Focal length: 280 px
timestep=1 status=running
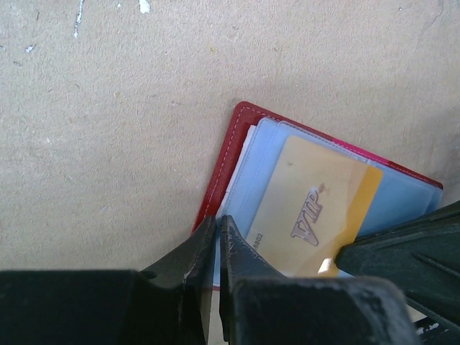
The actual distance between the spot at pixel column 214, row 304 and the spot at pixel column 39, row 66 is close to 150 mm.
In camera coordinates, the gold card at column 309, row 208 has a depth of 151 mm.
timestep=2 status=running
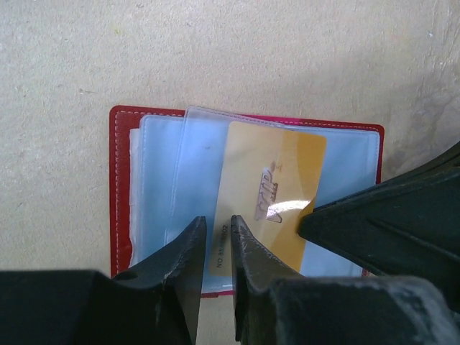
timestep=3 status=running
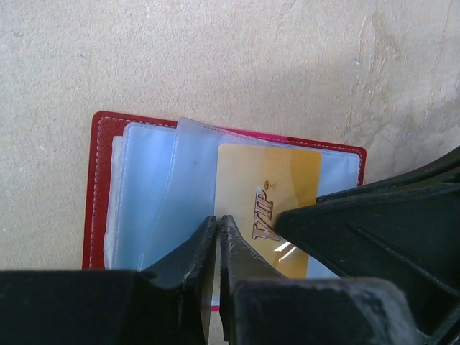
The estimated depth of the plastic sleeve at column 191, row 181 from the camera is 145 mm.
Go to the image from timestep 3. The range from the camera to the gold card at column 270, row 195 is 153 mm.
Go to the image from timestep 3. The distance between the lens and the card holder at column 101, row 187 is 134 mm.
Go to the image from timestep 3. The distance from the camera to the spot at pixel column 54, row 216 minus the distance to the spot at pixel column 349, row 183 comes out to -48 mm.
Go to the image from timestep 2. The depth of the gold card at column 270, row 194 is 153 mm.
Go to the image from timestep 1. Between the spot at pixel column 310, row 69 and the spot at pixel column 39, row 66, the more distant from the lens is the spot at pixel column 310, row 69.
